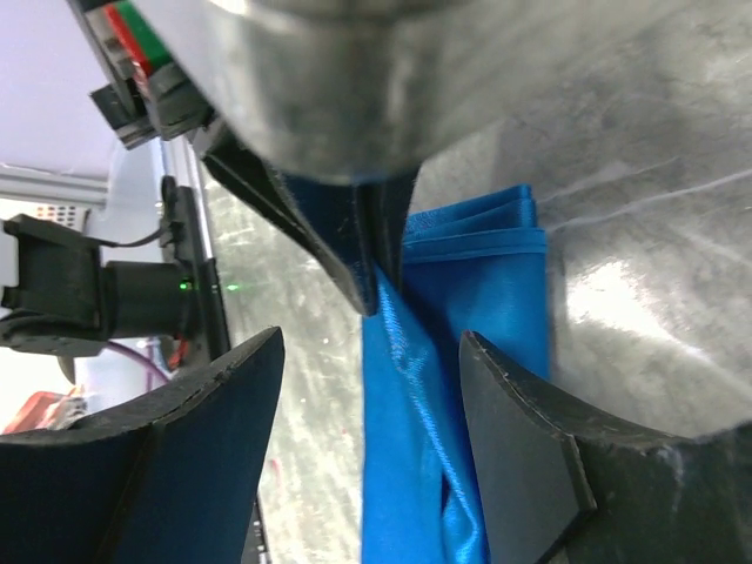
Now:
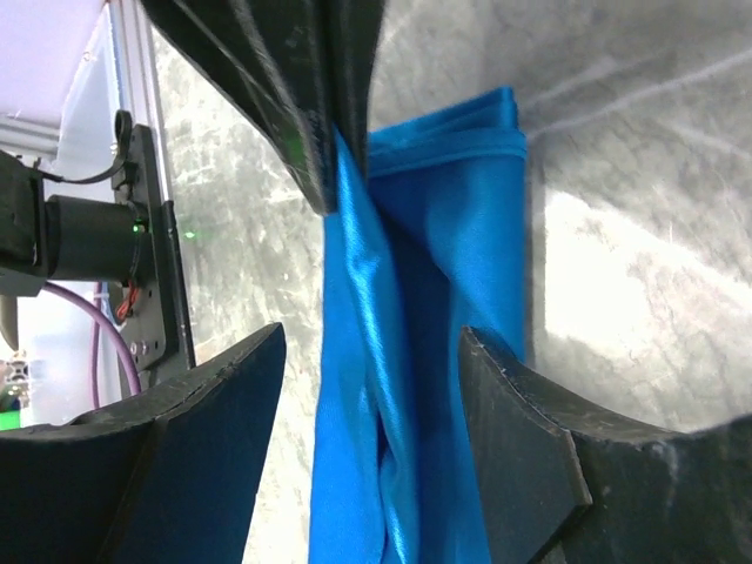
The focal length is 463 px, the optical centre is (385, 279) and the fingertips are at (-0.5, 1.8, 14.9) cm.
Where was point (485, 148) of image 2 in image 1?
[508, 248]
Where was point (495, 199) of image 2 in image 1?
[519, 293]
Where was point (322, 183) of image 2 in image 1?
[363, 301]
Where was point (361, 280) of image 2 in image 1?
[409, 374]
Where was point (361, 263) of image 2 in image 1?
[408, 361]
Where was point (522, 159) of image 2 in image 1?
[542, 254]
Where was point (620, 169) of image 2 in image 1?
[637, 268]
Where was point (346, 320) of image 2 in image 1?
[391, 395]
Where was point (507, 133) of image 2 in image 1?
[526, 232]
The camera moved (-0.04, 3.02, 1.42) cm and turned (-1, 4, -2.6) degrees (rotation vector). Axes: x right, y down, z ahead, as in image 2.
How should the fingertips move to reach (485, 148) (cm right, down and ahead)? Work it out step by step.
Same point in image 1: (508, 248)
Lens distortion: small
With the camera's turn undone = (508, 248) rotated by (1, -4, 2.6) degrees = (476, 245)
Parallax in y = 245 - 148 = 97 px
Pixels from centre = 245 - 279 = -34 px
Depth = (focal length × move down - pixels from centre × move ahead) / parallax = (463 × 3.02 - (-34) × 1.42) / 97 = (1398.26 - (-48.28)) / 97 = 1446.54 / 97 = 14.9 cm
Right of the camera = (x - centre x) × depth / focal length = (485 - 385) × 14.9 / 463 = 3.2 cm
Down from the camera = (y - centre y) × depth / focal length = (148 - 279) × 14.9 / 463 = -4.2 cm
From the fingertips = (right, down, depth) - fingertips = (3.2, -4.2, 14.9) - (-0.5, 1.8, 14.9) = (3.7, -6.0, 0.0) cm
If I closed now, would that point be between the fingertips? no
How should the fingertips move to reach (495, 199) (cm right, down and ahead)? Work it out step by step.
Same point in image 1: (519, 293)
Lens distortion: small
With the camera's turn undone = (519, 293) rotated by (1, -4, 2.6) degrees = (484, 290)
Parallax in y = 290 - 199 = 91 px
Pixels from centre = 290 - 279 = 11 px
Depth = (focal length × move down - pixels from centre × move ahead) / parallax = (463 × 3.02 - 11 × 1.42) / 91 = (1398.26 - 15.62) / 91 = 1382.64 / 91 = 15.2 cm
Right of the camera = (x - centre x) × depth / focal length = (495 - 385) × 15.2 / 463 = 3.6 cm
Down from the camera = (y - centre y) × depth / focal length = (199 - 279) × 15.2 / 463 = -2.6 cm
From the fingertips = (right, down, depth) - fingertips = (3.6, -2.6, 15.2) - (-0.5, 1.8, 14.9) = (4.1, -4.4, 0.3) cm
If I closed now, would that point be between the fingertips? no
